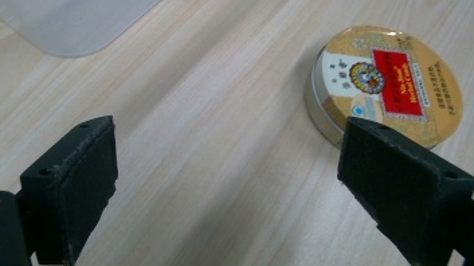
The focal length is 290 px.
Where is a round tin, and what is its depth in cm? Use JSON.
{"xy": [383, 81], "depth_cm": 14.1}
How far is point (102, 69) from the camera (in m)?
0.16
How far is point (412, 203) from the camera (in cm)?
6.8
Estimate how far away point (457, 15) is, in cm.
19.9
